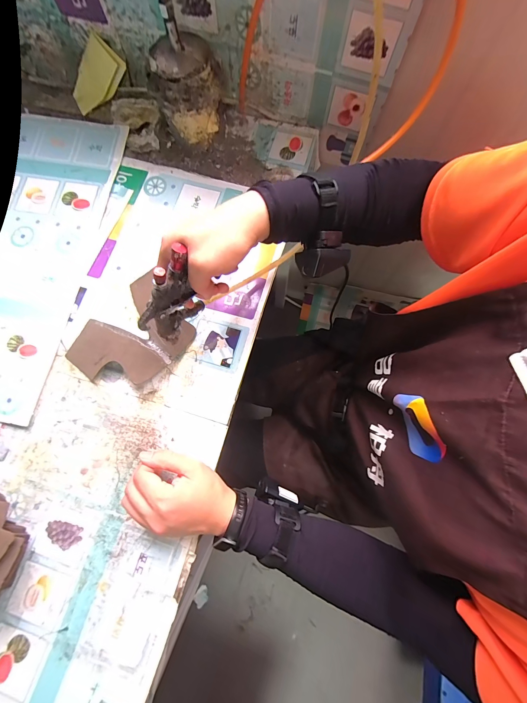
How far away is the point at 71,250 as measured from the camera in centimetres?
46.7

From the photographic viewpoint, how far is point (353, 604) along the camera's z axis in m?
0.330

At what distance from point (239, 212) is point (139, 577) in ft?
1.455

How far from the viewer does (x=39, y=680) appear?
33.5cm

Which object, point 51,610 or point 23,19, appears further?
point 23,19

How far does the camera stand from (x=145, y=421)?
15.75 inches

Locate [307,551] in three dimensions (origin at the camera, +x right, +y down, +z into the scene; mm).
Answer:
(53, 240, 340)

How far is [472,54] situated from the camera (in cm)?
38.9

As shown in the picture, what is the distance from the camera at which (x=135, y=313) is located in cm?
41.6

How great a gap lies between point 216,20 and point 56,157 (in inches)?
13.58

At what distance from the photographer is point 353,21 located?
1.211 ft

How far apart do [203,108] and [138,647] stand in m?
0.727

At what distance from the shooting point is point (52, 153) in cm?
50.8

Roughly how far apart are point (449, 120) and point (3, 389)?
0.824 m

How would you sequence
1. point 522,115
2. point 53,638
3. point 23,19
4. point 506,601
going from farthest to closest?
point 23,19, point 522,115, point 53,638, point 506,601

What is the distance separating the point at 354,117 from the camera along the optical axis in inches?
18.64

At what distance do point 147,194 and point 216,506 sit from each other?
50.1 cm

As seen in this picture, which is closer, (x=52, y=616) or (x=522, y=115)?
(x=52, y=616)

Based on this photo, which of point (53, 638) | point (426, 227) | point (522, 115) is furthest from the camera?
point (522, 115)

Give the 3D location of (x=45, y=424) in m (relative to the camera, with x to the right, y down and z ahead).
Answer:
(-0.311, 0.104, 0.403)

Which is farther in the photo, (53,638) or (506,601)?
(53,638)

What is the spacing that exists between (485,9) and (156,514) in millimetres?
698

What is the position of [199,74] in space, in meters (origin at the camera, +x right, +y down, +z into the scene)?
(-0.089, -0.384, 0.392)
